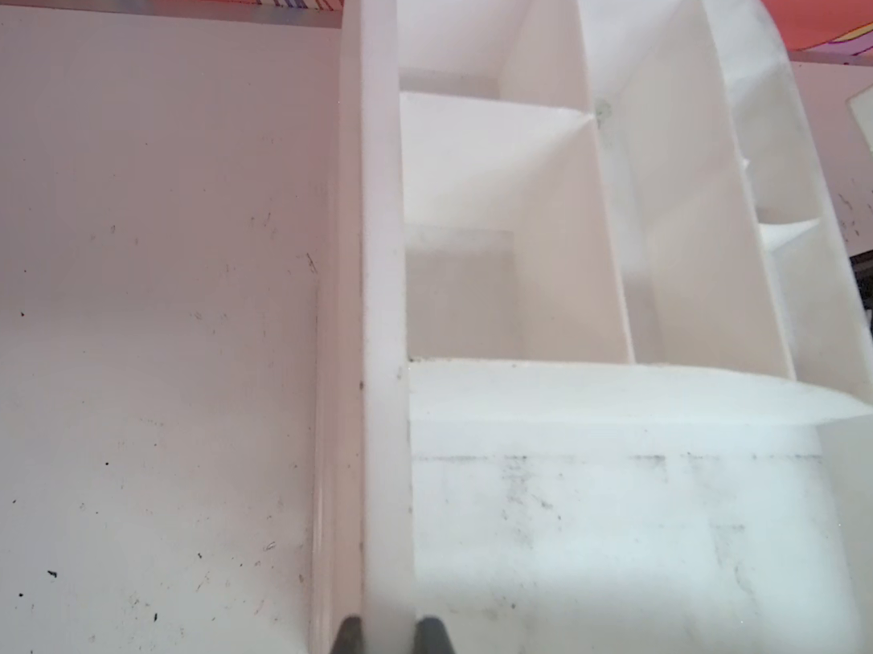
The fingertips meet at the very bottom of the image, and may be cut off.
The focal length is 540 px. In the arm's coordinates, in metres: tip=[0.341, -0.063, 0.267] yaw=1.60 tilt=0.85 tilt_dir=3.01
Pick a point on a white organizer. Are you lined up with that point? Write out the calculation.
White organizer: at (612, 473)
Where the gripper would land, going straight down: (389, 651)
Error right in the image: about 0.079 m
Error up in the image: about 0.039 m
Image right, in the arm's axes = (cos(yaw), sin(yaw)) = (cos(1.60), sin(1.60)) = (-0.029, 1.000)
Image up, in the arm's axes = (-sin(yaw), cos(yaw)) = (-1.000, -0.029)
Move = error right * image right + error up * image up = 0.079 * (-0.029, 1.000) + 0.039 * (-1.000, -0.029) = (-0.041, 0.078) m
New position = tip + move = (0.341, -0.063) + (-0.041, 0.078) = (0.300, 0.015) m
Length of the move = sqrt((-0.041)^2 + 0.078^2) = 0.088 m
Lined up (within 0.02 m)? 0.088 >= 0.02, so no
